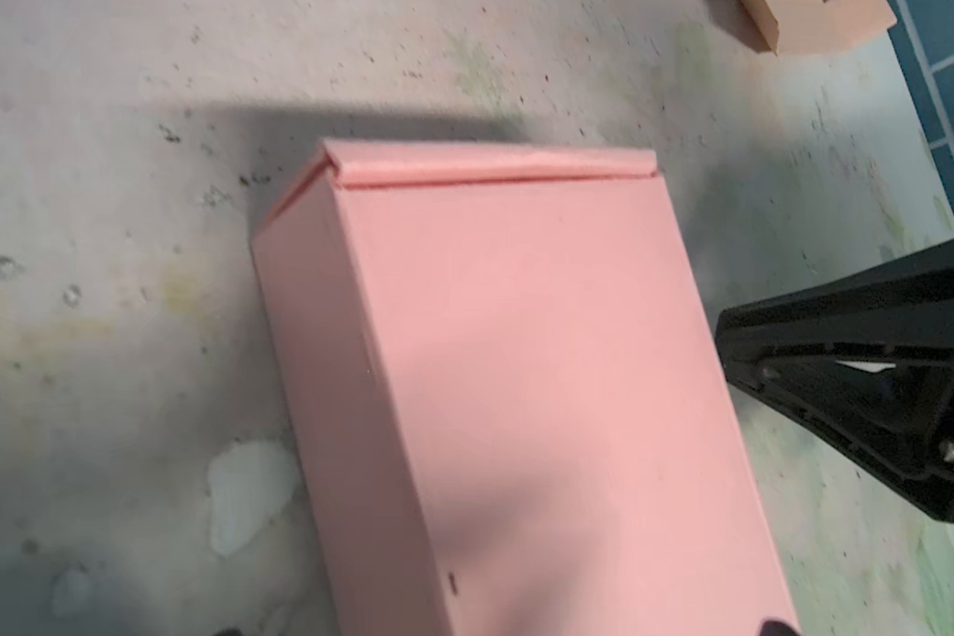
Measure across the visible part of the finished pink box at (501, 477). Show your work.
Actual size ≈ 10.8 cm
Edge pixels: (315, 520), (736, 424)
Apparent size = sqrt((736 - 315)^2 + (520 - 424)^2) = 432 px
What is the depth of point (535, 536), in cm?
11.4
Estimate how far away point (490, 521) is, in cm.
10.9
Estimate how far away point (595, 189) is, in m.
0.15
